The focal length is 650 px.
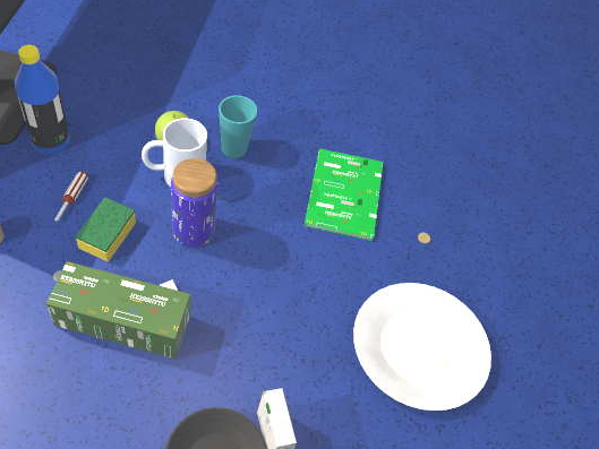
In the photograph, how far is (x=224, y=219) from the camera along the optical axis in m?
1.105

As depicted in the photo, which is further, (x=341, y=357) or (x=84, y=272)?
(x=341, y=357)

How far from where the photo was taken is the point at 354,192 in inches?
45.92

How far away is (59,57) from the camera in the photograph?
1.267 metres

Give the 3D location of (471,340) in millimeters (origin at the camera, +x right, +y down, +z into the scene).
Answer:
(261, 179, 1032)

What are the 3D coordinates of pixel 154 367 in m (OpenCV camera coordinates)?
(-0.212, 0.210, 0.939)

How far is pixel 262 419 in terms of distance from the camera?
2.928 ft

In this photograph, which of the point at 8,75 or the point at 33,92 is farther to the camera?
the point at 8,75

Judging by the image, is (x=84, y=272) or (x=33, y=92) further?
(x=33, y=92)

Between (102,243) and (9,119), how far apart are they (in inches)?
13.63

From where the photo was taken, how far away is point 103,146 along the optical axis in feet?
3.794

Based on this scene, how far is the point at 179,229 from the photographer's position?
102.5 centimetres

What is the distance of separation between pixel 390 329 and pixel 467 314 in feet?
0.407

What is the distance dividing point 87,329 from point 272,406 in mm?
301

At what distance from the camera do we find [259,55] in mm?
1347

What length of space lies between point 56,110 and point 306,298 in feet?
1.708

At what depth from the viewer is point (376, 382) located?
0.961m
